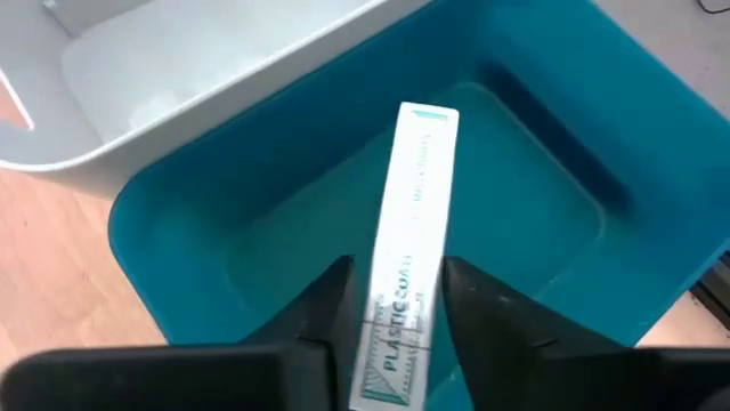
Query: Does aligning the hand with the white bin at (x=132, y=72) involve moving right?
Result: no
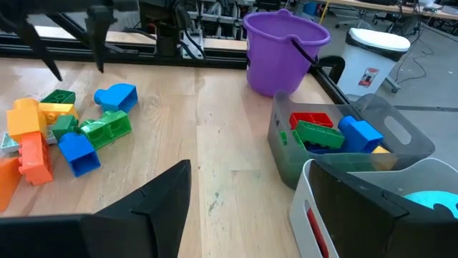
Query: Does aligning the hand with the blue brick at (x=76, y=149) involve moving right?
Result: no
